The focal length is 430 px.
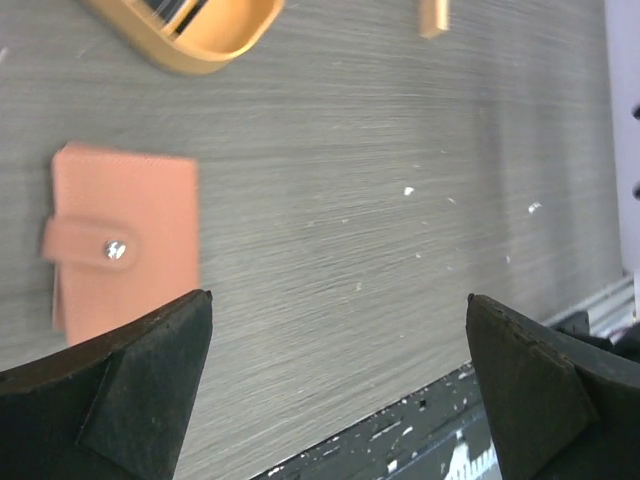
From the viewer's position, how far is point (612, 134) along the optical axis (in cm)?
66.3

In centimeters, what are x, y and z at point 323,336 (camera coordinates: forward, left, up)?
(34.4, -0.3, -7.7)

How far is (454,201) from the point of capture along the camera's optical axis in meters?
0.43

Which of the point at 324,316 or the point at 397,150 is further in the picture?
the point at 397,150

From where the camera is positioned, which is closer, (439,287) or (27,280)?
(27,280)

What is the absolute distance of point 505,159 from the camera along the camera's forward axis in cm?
48.8

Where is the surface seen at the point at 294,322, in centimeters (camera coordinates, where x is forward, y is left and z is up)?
(32.9, 1.9, -6.3)

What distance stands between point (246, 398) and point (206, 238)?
0.12 m

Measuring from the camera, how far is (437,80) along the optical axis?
0.42 m

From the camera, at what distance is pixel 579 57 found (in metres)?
0.59

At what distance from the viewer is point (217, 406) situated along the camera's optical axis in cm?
29.4

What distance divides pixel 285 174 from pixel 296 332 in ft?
0.39

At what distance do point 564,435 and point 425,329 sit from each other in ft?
1.12

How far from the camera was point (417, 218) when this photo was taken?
404 mm

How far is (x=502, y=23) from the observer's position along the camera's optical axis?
0.48 meters

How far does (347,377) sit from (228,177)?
18.9cm

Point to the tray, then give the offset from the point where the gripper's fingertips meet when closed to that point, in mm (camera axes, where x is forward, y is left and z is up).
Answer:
(211, 40), offset (128, 74, 145)

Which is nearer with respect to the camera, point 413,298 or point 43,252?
point 43,252
